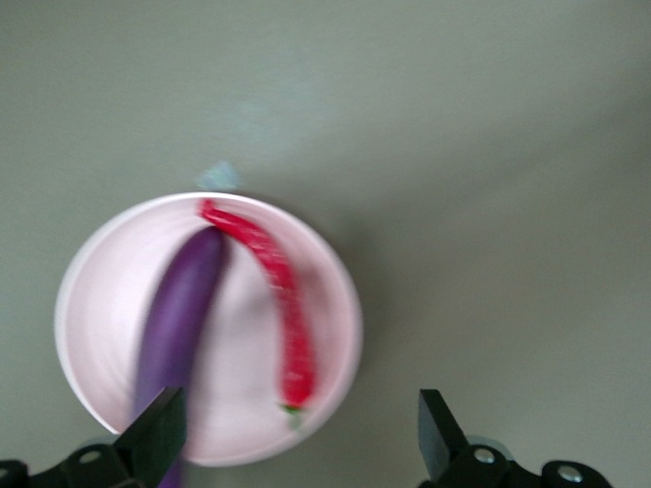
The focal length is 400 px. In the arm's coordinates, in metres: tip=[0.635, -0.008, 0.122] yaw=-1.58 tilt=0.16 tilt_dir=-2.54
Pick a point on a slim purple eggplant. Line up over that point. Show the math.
Slim purple eggplant: at (184, 297)
Where the gripper would land: (298, 305)
Offset right in the image: about -0.072 m
Offset up in the image: about 0.012 m
Image right, in the arm's axes = (cos(yaw), sin(yaw)) = (cos(-1.58), sin(-1.58)) = (-0.009, -1.000)
Image up, in the arm's axes = (-sin(yaw), cos(yaw)) = (1.000, -0.009)
Move = offset right * image right + offset up * image up = -0.072 * (-0.009, -1.000) + 0.012 * (1.000, -0.009) = (0.013, 0.072) m
New position = tip + move = (0.635, -0.008) + (0.013, 0.072) = (0.648, 0.064) m
Distance to move = sqrt(0.013^2 + 0.072^2) = 0.073 m
Lined up to begin with (within 0.02 m)? 0.073 >= 0.02, so no
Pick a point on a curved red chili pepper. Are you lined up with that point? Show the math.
Curved red chili pepper: at (297, 373)
Where the gripper would land: (298, 305)
Offset right in the image: about -0.003 m
Offset up in the image: about -0.046 m
Image right, in the arm's axes = (cos(yaw), sin(yaw)) = (cos(-1.58), sin(-1.58)) = (-0.009, -1.000)
Image up, in the arm's axes = (-sin(yaw), cos(yaw)) = (1.000, -0.009)
Move = offset right * image right + offset up * image up = -0.003 * (-0.009, -1.000) + (-0.046) * (1.000, -0.009) = (-0.046, 0.003) m
New position = tip + move = (0.635, -0.008) + (-0.046, 0.003) = (0.589, -0.005) m
Distance to move = sqrt((-0.046)^2 + 0.003^2) = 0.046 m
Lined up (within 0.02 m)? 0.046 >= 0.02, so no
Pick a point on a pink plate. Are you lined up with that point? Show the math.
Pink plate: at (238, 426)
Where the gripper would land: (298, 305)
Offset right in the image: about -0.049 m
Offset up in the image: about -0.099 m
Image right, in the arm's axes = (cos(yaw), sin(yaw)) = (cos(-1.58), sin(-1.58)) = (-0.009, -1.000)
Image up, in the arm's axes = (-sin(yaw), cos(yaw)) = (1.000, -0.009)
Move = offset right * image right + offset up * image up = -0.049 * (-0.009, -1.000) + (-0.099) * (1.000, -0.009) = (-0.099, 0.050) m
New position = tip + move = (0.635, -0.008) + (-0.099, 0.050) = (0.536, 0.042) m
Distance to move = sqrt((-0.099)^2 + 0.050^2) = 0.111 m
Lined up (within 0.02 m)? 0.111 >= 0.02, so no
